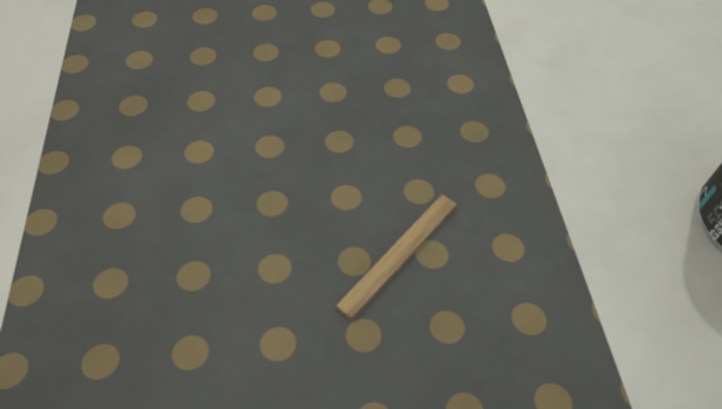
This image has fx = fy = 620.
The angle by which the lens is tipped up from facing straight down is 35 deg.
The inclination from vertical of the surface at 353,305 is 90 deg.
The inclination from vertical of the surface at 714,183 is 0 deg.
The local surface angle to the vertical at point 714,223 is 0 deg.
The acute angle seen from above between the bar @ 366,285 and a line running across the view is 50 deg.
